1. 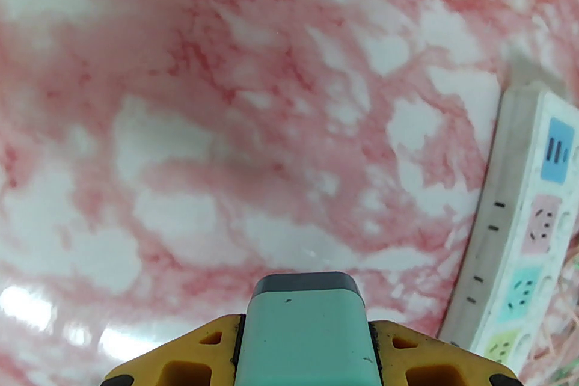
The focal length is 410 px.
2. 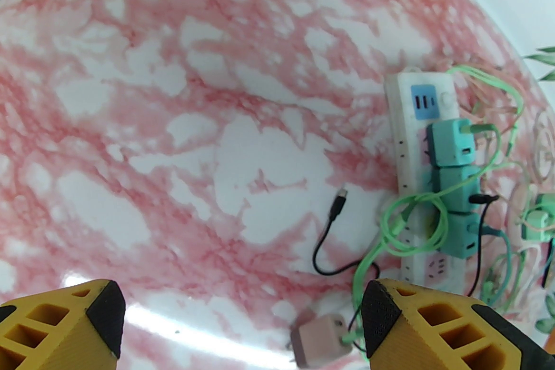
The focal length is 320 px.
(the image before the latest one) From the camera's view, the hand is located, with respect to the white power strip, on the left.
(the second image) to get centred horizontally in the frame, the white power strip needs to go left.
